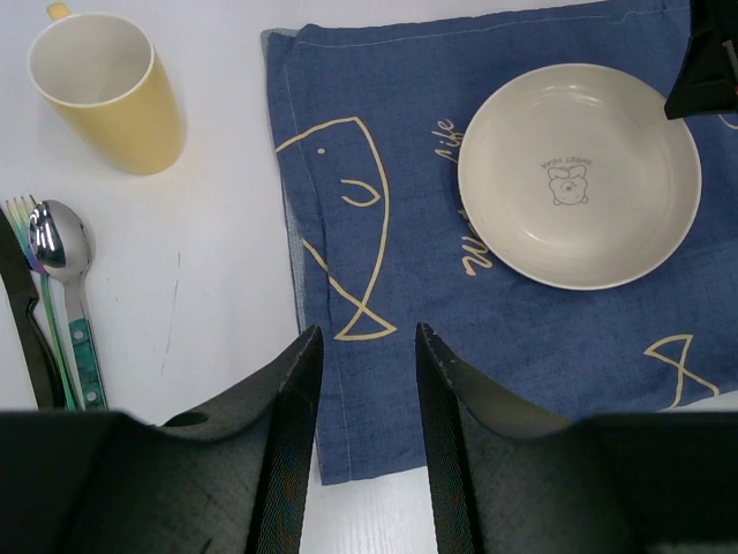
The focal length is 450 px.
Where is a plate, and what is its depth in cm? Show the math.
Location: (580, 181)
Edges: (459, 176), (700, 176)
Span in pixels = 700 - 459 = 241 px
Actual span ~ 21.1 cm
Distance = focal length * actual span / span in pixels = 450 * 21.1 / 241 = 39.4 cm
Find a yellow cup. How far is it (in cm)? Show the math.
Location: (96, 66)
Edges: (71, 124), (151, 44)
Span in pixels = sqrt((151 - 71)**2 + (124 - 44)**2) = 113 px
Actual span ~ 7.8 cm
Distance = focal length * actual span / span in pixels = 450 * 7.8 / 113 = 31.1 cm
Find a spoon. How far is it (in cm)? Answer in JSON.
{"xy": [58, 237], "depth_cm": 33.2}
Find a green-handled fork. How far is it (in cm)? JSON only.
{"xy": [19, 208], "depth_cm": 35.8}
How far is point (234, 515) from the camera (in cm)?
6.2
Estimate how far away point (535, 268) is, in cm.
37.3
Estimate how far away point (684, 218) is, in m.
0.386
